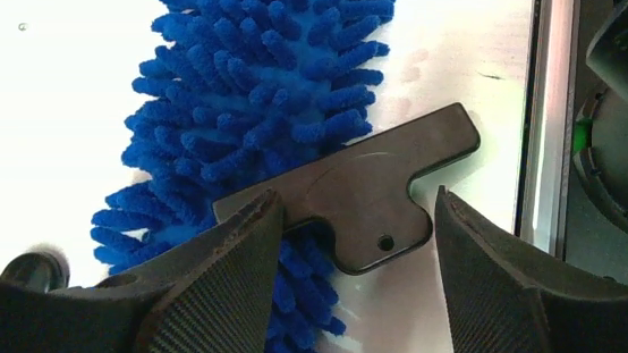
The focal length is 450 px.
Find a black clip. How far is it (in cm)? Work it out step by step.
Position in the image: (354, 191)
Edges: (337, 152), (382, 261)
Size in pixels = sqrt((382 - 337)^2 + (261 - 152)^2) = 118 px
Real size: about 4.0 cm
Depth = focal length * real size / size in pixels = 450 * 4.0 / 118 = 15.3 cm
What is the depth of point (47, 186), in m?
0.20
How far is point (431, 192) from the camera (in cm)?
17.5
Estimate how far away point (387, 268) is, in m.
0.17
